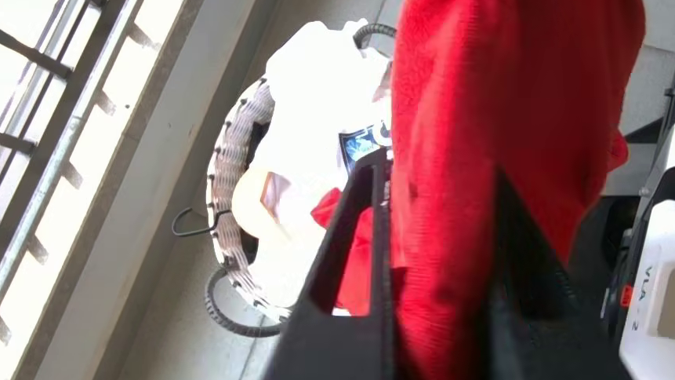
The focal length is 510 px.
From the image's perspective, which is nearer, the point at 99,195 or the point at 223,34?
the point at 99,195

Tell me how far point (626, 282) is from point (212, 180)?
530mm

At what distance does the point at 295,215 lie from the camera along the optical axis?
0.693 m

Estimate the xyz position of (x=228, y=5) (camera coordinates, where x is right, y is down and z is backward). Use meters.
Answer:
(-0.209, -0.358, -1.004)

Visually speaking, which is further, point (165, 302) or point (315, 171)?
point (165, 302)

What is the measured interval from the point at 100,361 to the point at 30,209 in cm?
32.9

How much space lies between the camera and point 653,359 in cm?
36.9

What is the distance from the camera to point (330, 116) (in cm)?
67.8

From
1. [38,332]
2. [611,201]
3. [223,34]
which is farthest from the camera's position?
[223,34]

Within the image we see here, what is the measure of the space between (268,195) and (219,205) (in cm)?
7.6

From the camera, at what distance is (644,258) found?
45.7cm

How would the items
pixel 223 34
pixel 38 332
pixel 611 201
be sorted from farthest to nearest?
pixel 223 34, pixel 38 332, pixel 611 201

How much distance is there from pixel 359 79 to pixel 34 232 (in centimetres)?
57.7

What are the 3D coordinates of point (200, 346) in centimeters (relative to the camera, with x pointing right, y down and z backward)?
(-26.8, 30.9, -102.6)

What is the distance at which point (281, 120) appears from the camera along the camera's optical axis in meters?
0.697

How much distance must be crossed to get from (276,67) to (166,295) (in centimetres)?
58.8

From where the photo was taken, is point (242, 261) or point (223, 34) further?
point (223, 34)

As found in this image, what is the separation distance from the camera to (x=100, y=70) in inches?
34.21

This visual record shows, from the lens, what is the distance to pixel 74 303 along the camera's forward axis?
872 mm

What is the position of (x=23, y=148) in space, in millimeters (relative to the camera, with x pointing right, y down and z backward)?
(-468, -61, -798)

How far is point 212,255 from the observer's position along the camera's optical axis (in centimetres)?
106.5

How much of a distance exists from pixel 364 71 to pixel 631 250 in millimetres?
377

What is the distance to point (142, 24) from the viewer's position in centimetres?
88.1
